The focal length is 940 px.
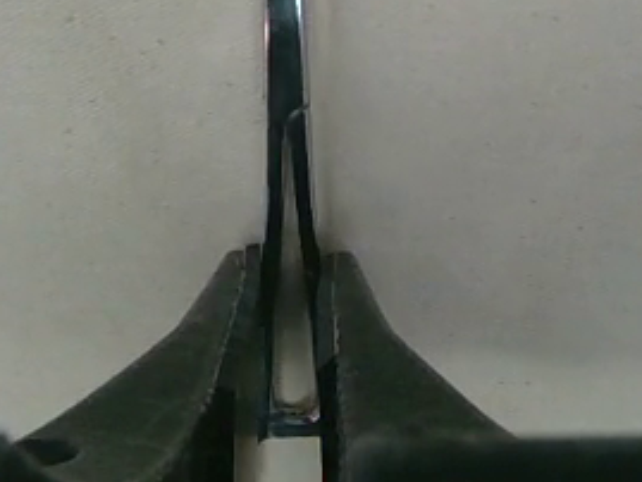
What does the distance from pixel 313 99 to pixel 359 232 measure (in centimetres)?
2.3

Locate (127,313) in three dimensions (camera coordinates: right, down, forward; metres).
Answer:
(-0.032, 0.012, 0.155)

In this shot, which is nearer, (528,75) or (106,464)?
(106,464)

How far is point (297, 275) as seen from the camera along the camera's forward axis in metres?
0.149

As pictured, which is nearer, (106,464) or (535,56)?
(106,464)

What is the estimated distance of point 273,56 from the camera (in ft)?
0.424

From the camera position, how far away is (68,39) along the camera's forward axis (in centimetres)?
13.0

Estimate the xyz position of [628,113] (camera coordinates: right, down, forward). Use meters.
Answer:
(0.044, -0.018, 0.131)

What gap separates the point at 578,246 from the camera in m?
0.143

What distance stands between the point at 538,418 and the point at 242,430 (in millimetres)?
68

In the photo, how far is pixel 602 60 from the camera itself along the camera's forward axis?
0.127 meters

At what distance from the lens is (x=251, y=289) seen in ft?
0.419

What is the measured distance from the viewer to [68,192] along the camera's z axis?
5.66 inches

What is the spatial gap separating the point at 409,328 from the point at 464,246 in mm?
18

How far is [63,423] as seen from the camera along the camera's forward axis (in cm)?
8.6

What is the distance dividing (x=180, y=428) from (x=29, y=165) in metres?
0.073

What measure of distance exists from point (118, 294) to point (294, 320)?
0.029m

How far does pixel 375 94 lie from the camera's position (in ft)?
0.432

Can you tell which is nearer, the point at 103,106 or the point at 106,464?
the point at 106,464

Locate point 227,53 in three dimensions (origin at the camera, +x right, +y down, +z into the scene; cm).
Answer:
(-1.3, -2.6, 13.0)

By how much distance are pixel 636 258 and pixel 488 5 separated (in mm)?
47
